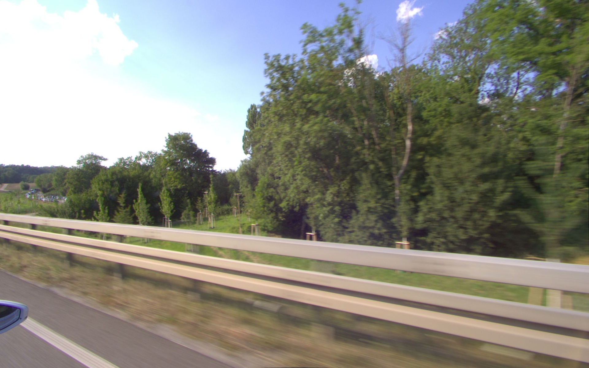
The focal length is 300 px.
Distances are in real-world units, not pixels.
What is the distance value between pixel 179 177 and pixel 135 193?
14.8m

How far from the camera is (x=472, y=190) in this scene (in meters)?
16.7

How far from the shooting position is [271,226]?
111ft

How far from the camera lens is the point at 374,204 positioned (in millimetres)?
19699

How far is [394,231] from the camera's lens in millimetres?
21351

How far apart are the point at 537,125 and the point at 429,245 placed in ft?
38.4

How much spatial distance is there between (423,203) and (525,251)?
6.14 metres

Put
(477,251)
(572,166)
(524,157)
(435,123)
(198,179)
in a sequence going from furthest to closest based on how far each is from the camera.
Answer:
1. (198,179)
2. (435,123)
3. (524,157)
4. (572,166)
5. (477,251)

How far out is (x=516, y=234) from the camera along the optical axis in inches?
788

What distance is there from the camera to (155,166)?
205 feet

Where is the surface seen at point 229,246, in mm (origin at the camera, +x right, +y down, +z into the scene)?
(-5872, 4966, 27200)

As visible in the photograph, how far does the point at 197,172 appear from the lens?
60898 millimetres

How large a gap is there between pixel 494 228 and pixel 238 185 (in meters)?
47.7

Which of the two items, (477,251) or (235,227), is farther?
(235,227)

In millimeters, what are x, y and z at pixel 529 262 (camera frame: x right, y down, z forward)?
(13152, 3957, 16922)

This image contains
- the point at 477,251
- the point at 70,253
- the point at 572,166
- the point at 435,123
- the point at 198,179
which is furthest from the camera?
the point at 198,179

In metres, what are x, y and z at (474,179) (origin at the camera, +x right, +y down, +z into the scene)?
(10.26, -0.56, 17.19)

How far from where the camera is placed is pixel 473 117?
23.7 m

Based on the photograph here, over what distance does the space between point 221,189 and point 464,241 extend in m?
50.1

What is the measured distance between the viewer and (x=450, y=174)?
18.0 meters

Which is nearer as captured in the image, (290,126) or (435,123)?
(290,126)

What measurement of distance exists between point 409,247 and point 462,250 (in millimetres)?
3551

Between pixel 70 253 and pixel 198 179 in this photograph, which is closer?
pixel 70 253
